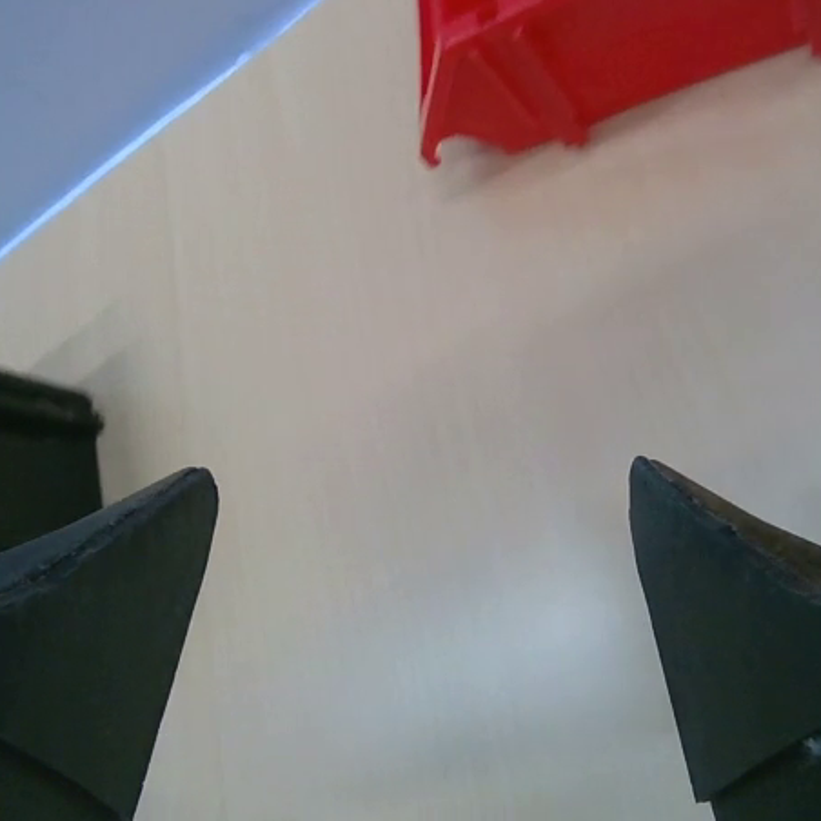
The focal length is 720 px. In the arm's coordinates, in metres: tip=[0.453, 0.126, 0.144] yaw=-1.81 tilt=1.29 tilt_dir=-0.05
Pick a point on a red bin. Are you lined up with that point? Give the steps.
Red bin: pixel (544, 40)
Spot straight below the gripper: (619, 546)
Error right in the image ≈ 0.015 m, after correcting for the viewing angle (in raw pixels, the point is left of the landing spot)
Error up in the image ≈ 0.153 m
Image right, in the arm's axes = (cos(yaw), sin(yaw)) = (cos(-1.81), sin(-1.81)) = (-0.237, -0.972)
Image up, in the arm's axes = (-sin(yaw), cos(yaw)) = (0.972, -0.237)
Move = error right × image right + error up × image up = 0.015 × (-0.237, -0.972) + 0.153 × (0.972, -0.237) = (0.145, -0.051) m
Goal = tip + move = (0.453, 0.126) + (0.145, -0.051) = (0.598, 0.075) m
Length of the move = √(0.145² + (-0.051)²) = 0.154 m
Lined up (within 0.02 m)? 0.154 ≥ 0.02, so no
